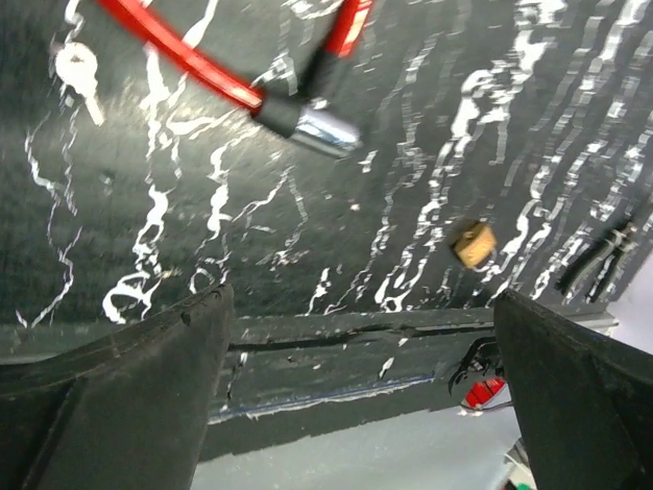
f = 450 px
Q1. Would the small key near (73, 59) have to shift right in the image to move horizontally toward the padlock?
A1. yes

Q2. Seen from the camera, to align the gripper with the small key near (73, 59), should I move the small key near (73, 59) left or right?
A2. right

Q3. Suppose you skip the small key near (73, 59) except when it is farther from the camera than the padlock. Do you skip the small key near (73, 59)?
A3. yes

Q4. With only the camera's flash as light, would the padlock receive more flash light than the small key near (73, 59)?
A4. no

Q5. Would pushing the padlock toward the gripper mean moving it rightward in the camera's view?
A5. no

